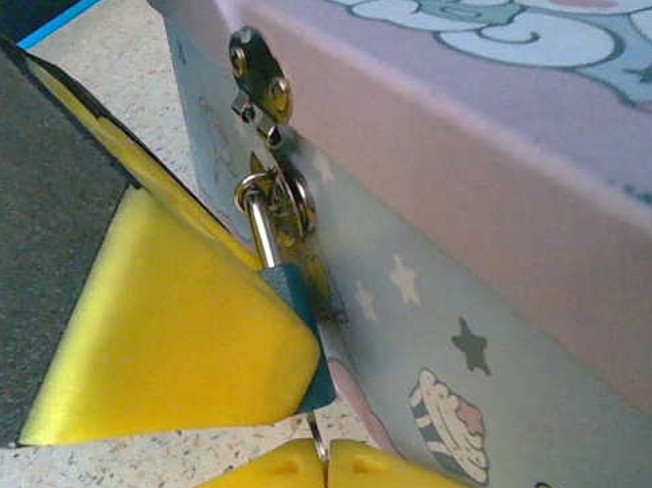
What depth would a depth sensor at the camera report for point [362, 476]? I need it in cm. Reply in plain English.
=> Depth: 7.4 centimetres.
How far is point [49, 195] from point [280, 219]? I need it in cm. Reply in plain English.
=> roughly 4.7 centimetres
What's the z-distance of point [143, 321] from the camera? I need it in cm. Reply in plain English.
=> Roughly 6.6 centimetres.
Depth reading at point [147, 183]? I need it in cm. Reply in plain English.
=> Its depth is about 7.4 centimetres.
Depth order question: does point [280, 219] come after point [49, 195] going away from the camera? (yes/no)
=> yes
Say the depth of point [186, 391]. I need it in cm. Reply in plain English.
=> Its depth is about 7.1 centimetres.
